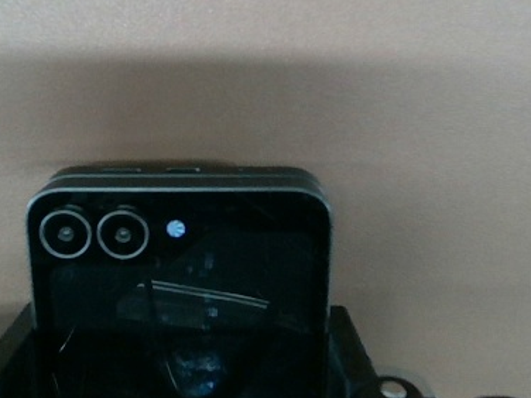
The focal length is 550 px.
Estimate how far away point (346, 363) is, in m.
0.12
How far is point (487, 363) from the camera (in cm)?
18.0
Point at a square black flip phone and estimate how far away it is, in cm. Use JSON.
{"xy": [180, 278], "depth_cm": 12.6}
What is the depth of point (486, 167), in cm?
16.4
